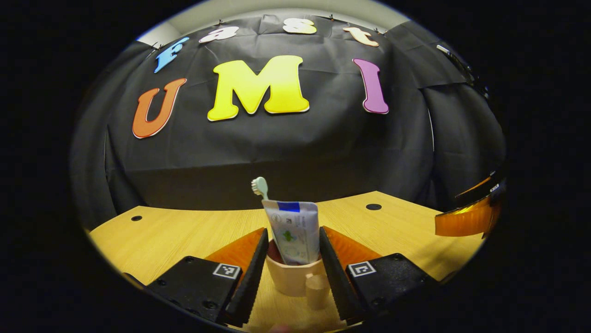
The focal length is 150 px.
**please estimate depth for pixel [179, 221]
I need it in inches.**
12.1 inches

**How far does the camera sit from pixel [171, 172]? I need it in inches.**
14.9 inches

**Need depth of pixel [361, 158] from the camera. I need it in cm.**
51.8 centimetres

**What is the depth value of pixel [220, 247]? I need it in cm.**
23.1 centimetres

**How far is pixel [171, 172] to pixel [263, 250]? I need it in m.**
0.488 metres

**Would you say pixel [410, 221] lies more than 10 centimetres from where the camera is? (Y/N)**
Y

